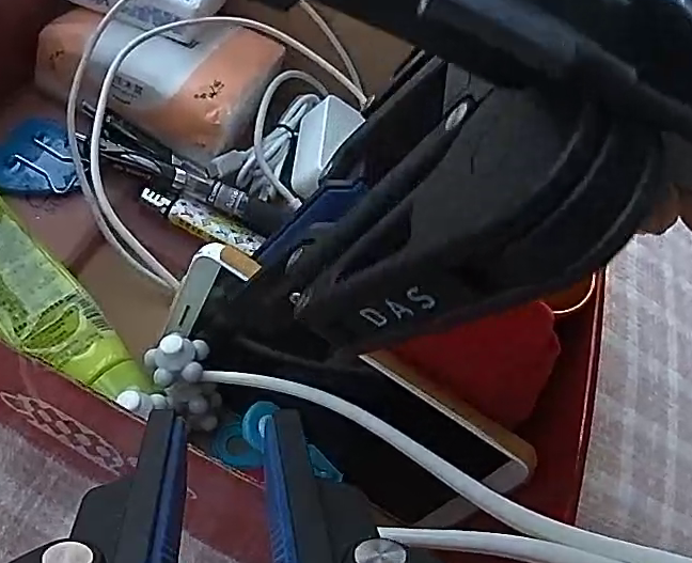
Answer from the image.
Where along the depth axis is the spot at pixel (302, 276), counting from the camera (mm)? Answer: 164 mm
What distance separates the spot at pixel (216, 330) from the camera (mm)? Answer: 220 mm
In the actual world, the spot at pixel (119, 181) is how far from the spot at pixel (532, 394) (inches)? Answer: 8 in
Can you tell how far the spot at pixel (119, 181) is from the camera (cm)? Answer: 30 cm
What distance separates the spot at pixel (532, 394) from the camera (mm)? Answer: 220 mm
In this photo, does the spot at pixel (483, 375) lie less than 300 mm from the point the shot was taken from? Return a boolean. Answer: true
